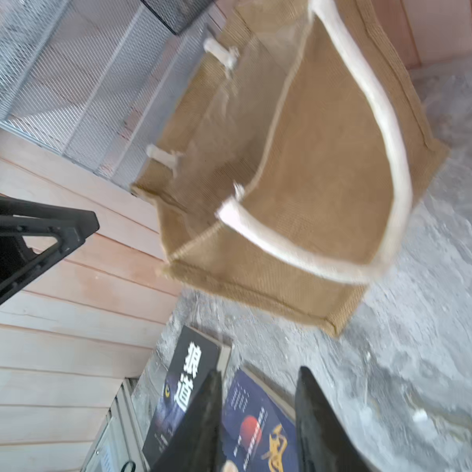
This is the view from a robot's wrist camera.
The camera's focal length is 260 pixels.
How much should the hand move in the plane normal to the approach direction to point right at the navy book at (x=258, y=435)?
(A) left by 0.5 cm and up by 27.1 cm
(B) left by 0.5 cm and down by 27.1 cm
Answer: (B) left by 0.5 cm and down by 27.1 cm
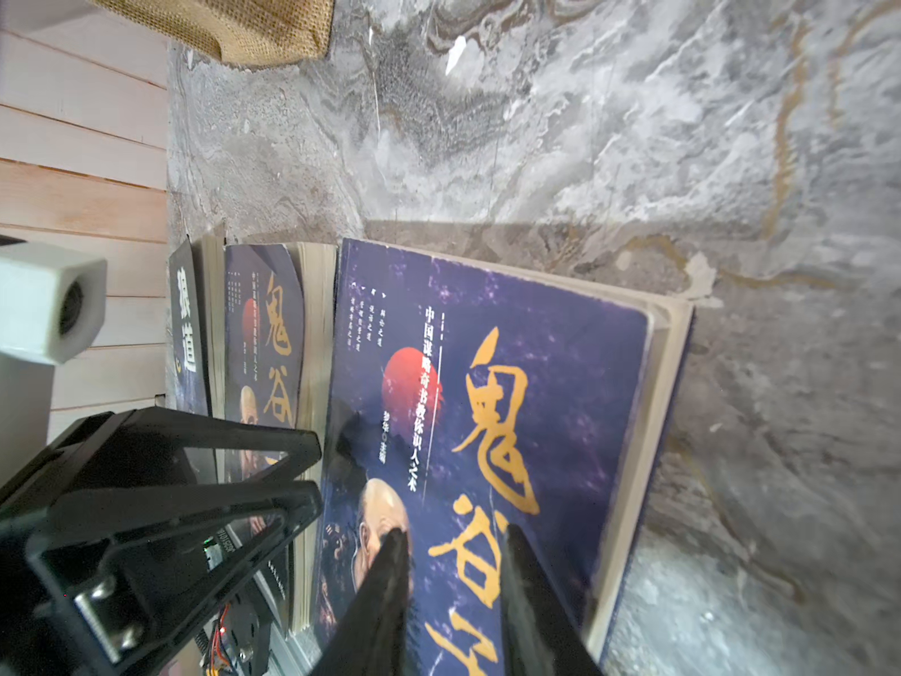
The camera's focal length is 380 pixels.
How much should the hand move in the plane normal to the approach direction to point right at the cover at (x=487, y=367)?
(A) right by 0.9 cm and down by 2.5 cm
(B) right by 0.9 cm and up by 2.5 cm
Answer: (B) right by 0.9 cm and up by 2.5 cm
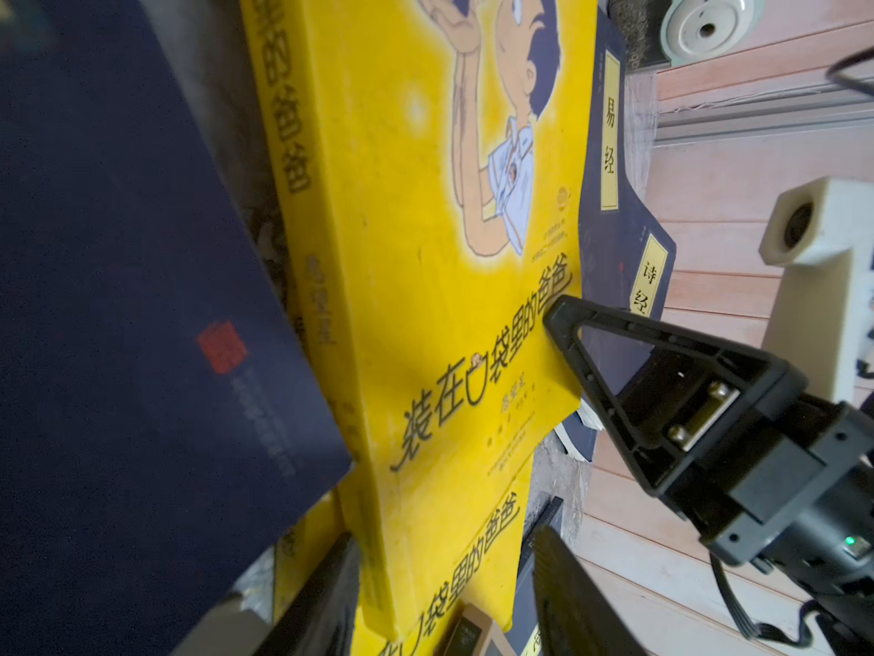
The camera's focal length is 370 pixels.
How much should the hand move in the plane normal to the approach direction to point right at the navy book at (x=137, y=443)?
(A) right by 4.3 cm and down by 5.3 cm
(B) right by 4.3 cm and up by 5.3 cm
(C) left by 4.3 cm and down by 5.3 cm
(D) left by 4.3 cm and up by 5.3 cm
Answer: (D) left by 4.3 cm and up by 5.3 cm
